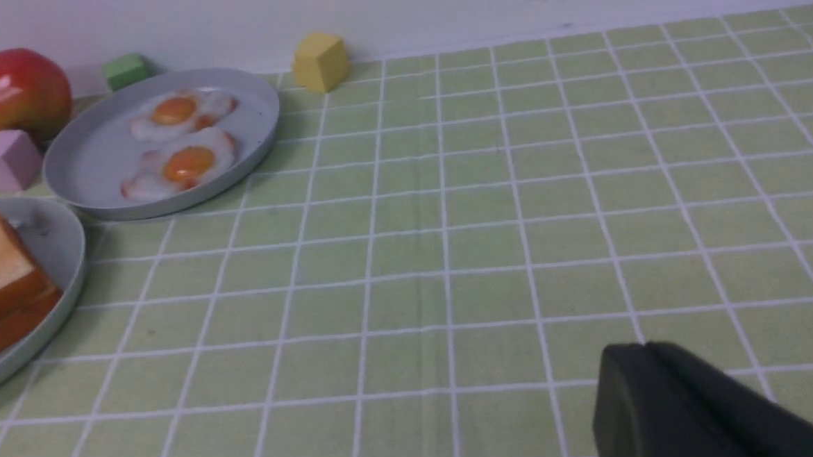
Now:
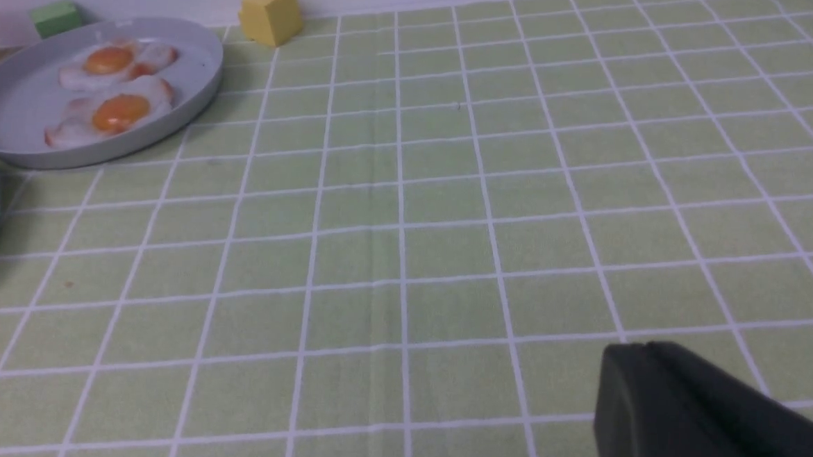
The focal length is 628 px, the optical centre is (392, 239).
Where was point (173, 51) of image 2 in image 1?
[233, 100]
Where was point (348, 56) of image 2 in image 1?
[392, 102]
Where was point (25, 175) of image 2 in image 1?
[105, 225]
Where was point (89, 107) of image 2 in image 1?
[160, 160]
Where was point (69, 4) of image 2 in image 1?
[137, 58]
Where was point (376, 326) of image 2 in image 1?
[426, 371]
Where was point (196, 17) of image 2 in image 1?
[250, 66]
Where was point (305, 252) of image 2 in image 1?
[359, 299]
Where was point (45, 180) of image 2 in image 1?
[123, 230]
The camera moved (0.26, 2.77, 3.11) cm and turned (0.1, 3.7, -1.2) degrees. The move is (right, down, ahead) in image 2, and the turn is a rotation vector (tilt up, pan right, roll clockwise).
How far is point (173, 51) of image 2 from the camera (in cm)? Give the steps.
Match in image 1: (233, 100)
Lens distortion: small
Without the rotation = (233, 100) rotated by (-0.1, -3.7, 1.2) degrees = (192, 95)
Parallax in y = 95 − 51 = 44 px
Pixels from centre = 95 − 239 = -144 px
Depth = (focal length × move down − pixels from centre × move ahead) / parallax = (628 × 2.77 − (-144) × 3.11) / 44 = (1739.56 − (-447.84)) / 44 = 2187.4 / 44 = 49.7 cm
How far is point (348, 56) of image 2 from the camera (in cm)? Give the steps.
Match in image 1: (392, 102)
Lens distortion: small
Without the rotation = (392, 102) rotated by (-0.1, -3.7, 1.2) degrees = (354, 102)
Parallax in y = 102 − 56 = 46 px
Pixels from centre = 102 − 239 = -137 px
Depth = (focal length × move down − pixels from centre × move ahead) / parallax = (628 × 2.77 − (-137) × 3.11) / 46 = (1739.56 − (-426.07)) / 46 = 2165.63 / 46 = 47.1 cm
